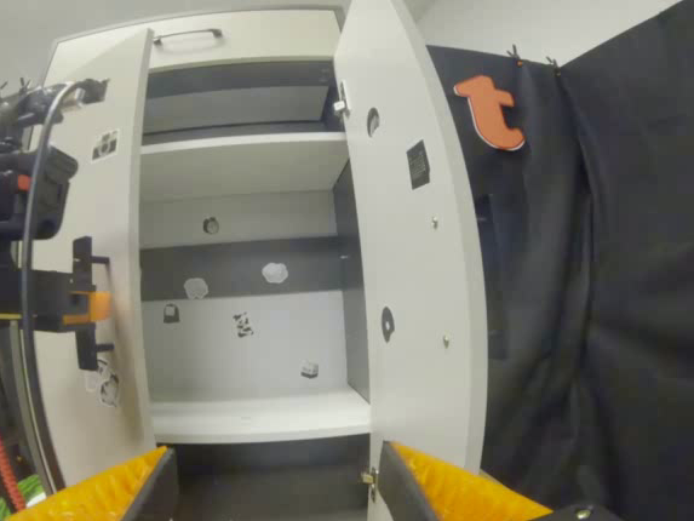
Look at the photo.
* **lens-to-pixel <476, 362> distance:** 24.9 cm
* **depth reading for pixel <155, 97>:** 57.2 cm
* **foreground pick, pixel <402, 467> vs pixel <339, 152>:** pixel <402, 467>
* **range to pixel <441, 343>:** 29.0 cm
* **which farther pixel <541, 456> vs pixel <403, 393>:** pixel <541, 456>
